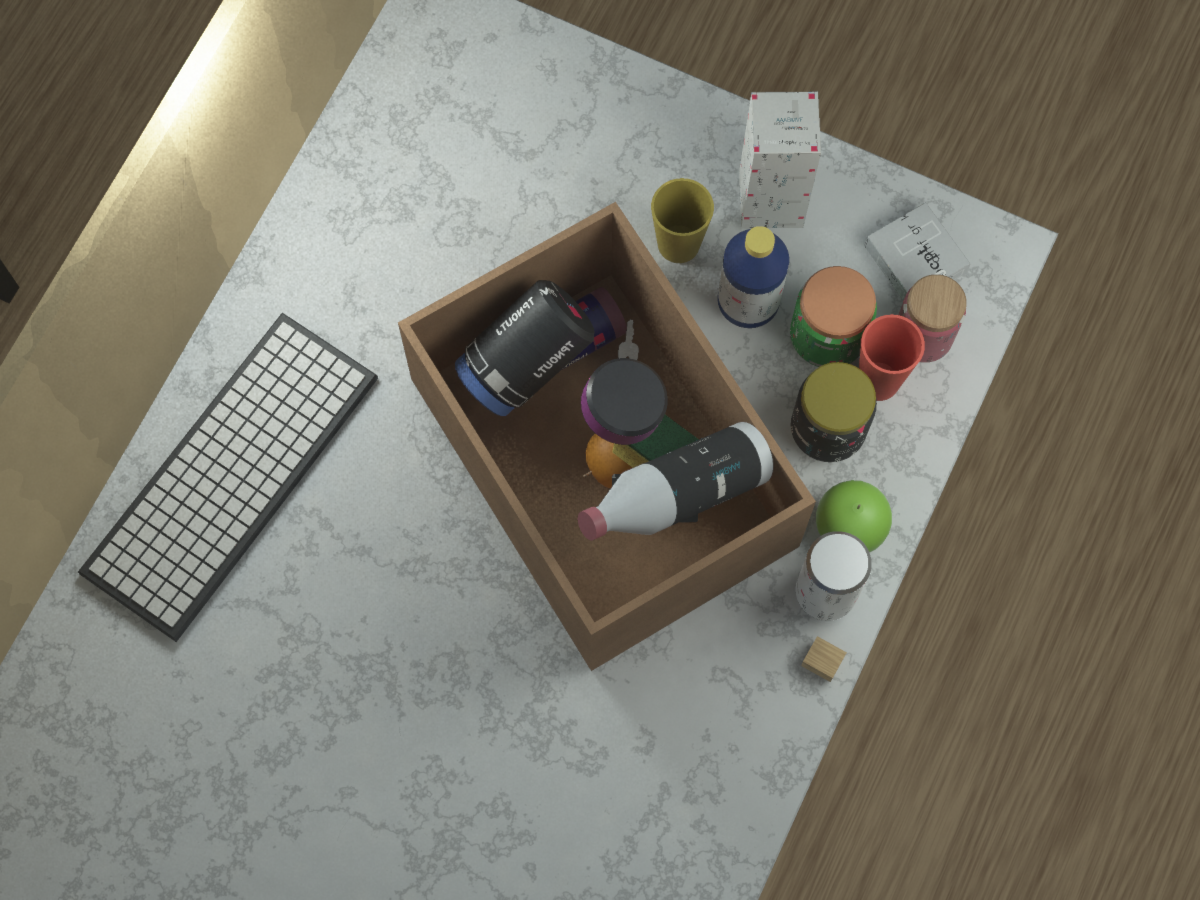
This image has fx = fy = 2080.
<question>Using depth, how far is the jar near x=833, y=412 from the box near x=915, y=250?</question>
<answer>Roughly 0.25 m</answer>
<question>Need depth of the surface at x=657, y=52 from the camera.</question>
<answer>Roughly 3.41 m</answer>
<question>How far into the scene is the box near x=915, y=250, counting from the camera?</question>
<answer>Roughly 2.30 m</answer>
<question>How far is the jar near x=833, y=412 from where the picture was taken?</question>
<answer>Roughly 2.16 m</answer>
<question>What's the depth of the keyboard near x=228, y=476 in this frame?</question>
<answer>Roughly 2.23 m</answer>
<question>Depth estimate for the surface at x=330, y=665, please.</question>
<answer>Roughly 2.18 m</answer>
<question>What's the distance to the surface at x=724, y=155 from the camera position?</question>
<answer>Roughly 2.37 m</answer>
